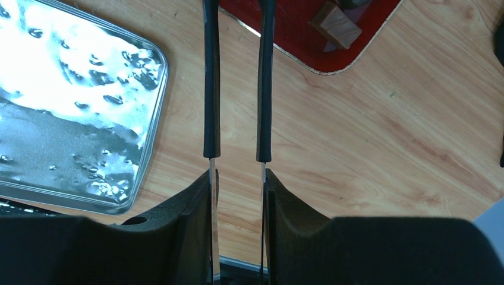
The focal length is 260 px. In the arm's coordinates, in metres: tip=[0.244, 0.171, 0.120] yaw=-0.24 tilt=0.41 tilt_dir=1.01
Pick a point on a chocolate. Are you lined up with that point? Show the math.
Chocolate: at (331, 22)
Where the gripper would land: (228, 111)
Gap right in the image ≈ 0.080 m
Gap up in the image ≈ 0.078 m
Image right, in the arm's axes = (cos(yaw), sin(yaw)) = (cos(-0.24), sin(-0.24)) = (0.971, -0.238)
Image up, in the arm's axes = (-sin(yaw), cos(yaw)) = (0.238, 0.971)
Move = gap right * image right + gap up * image up = 0.080 * (0.971, -0.238) + 0.078 * (0.238, 0.971) = (0.096, 0.057) m
Goal = tip + move = (0.244, 0.171) + (0.096, 0.057) = (0.340, 0.228) m
Length of the move = sqrt(0.096^2 + 0.057^2) = 0.112 m
Lined up (within 0.02 m)? 0.112 >= 0.02, so no
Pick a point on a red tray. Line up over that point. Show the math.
Red tray: at (299, 41)
Where the gripper would land: (228, 111)
Gap right in the image ≈ 0.062 m
Gap up in the image ≈ 0.063 m
Image right, in the arm's axes = (cos(yaw), sin(yaw)) = (cos(-0.24), sin(-0.24)) = (0.971, -0.238)
Image up, in the arm's axes = (-sin(yaw), cos(yaw)) = (0.238, 0.971)
Move = gap right * image right + gap up * image up = 0.062 * (0.971, -0.238) + 0.063 * (0.238, 0.971) = (0.075, 0.046) m
Goal = tip + move = (0.244, 0.171) + (0.075, 0.046) = (0.319, 0.217) m
Length of the move = sqrt(0.075^2 + 0.046^2) = 0.088 m
Already lined up (within 0.02 m)? 0.088 >= 0.02, so no
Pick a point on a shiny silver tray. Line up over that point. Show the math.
Shiny silver tray: at (84, 71)
Where the gripper would land: (228, 111)
Gap right in the image ≈ -0.115 m
Gap up in the image ≈ 0.043 m
Image right, in the arm's axes = (cos(yaw), sin(yaw)) = (cos(-0.24), sin(-0.24)) = (0.971, -0.238)
Image up, in the arm's axes = (-sin(yaw), cos(yaw)) = (0.238, 0.971)
Move = gap right * image right + gap up * image up = -0.115 * (0.971, -0.238) + 0.043 * (0.238, 0.971) = (-0.101, 0.069) m
Goal = tip + move = (0.244, 0.171) + (-0.101, 0.069) = (0.143, 0.240) m
Length of the move = sqrt((-0.101)^2 + 0.069^2) = 0.122 m
Already lined up (within 0.02 m)? 0.122 >= 0.02, so no
